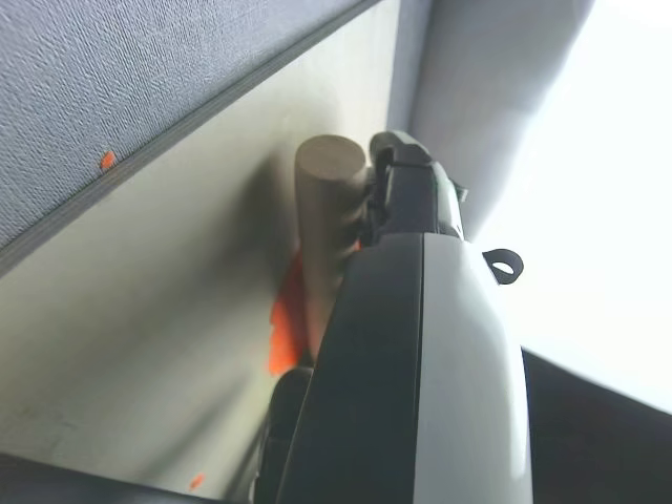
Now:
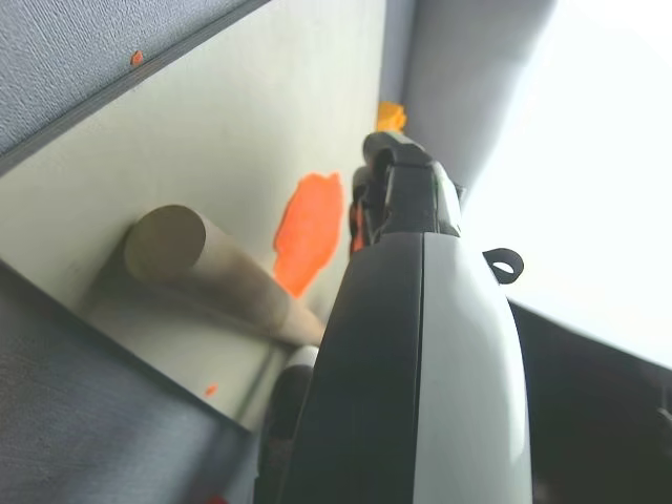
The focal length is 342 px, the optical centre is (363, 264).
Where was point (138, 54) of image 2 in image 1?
[109, 155]
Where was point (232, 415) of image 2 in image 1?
[221, 496]
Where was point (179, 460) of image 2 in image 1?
out of view
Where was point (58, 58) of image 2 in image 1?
[1, 178]
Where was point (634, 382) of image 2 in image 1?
[646, 430]
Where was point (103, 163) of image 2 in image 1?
[61, 290]
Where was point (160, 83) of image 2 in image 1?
[135, 187]
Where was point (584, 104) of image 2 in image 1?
[594, 154]
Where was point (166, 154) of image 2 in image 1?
[144, 261]
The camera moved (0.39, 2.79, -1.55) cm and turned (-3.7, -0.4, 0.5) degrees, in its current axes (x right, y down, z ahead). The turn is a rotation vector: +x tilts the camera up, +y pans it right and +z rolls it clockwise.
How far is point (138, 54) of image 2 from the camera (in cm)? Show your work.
In image 1: (109, 155)
Lens distortion: too large to triangulate
Estimated depth: about 8.9 cm
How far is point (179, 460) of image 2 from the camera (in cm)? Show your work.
In image 1: out of view, so can't triangulate
Estimated depth: about 19.9 cm
